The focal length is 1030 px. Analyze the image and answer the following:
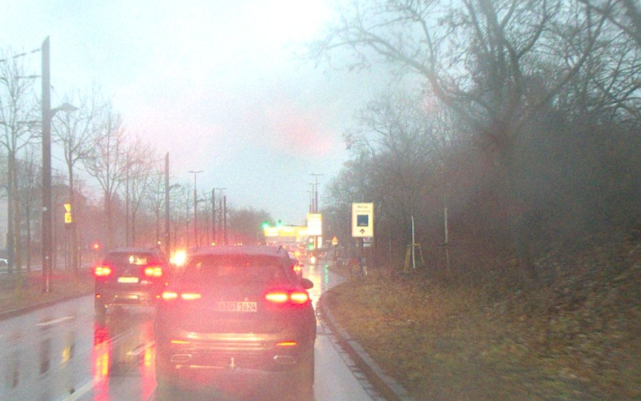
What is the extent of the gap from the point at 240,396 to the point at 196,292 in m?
1.16

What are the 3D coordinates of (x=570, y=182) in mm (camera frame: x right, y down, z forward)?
(5482, -349, 23271)

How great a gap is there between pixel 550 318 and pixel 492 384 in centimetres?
595

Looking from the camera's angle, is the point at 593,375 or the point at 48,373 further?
the point at 48,373

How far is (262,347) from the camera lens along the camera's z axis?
35.6 ft

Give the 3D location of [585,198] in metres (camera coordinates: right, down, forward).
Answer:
(5.94, -0.03, 23.80)

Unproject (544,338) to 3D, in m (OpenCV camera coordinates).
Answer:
(2.89, 1.71, 13.54)

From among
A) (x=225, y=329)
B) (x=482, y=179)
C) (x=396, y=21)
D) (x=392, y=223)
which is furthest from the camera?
(x=392, y=223)

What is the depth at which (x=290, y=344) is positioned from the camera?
10900 mm

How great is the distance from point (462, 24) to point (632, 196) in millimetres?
5425

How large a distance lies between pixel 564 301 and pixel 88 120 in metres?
26.5

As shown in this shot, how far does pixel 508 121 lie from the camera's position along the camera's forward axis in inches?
865

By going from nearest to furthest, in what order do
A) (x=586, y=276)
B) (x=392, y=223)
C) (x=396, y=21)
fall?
(x=586, y=276) < (x=396, y=21) < (x=392, y=223)

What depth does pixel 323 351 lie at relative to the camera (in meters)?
10.9

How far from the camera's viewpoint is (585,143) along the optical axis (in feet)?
80.1

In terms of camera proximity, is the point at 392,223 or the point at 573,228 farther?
the point at 392,223

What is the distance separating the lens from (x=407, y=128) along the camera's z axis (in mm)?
54522

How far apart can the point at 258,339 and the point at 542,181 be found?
56.3 feet

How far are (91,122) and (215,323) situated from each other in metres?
36.5

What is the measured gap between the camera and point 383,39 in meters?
22.6

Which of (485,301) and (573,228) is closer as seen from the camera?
(485,301)

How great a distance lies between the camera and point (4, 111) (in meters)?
30.1

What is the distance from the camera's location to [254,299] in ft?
35.9
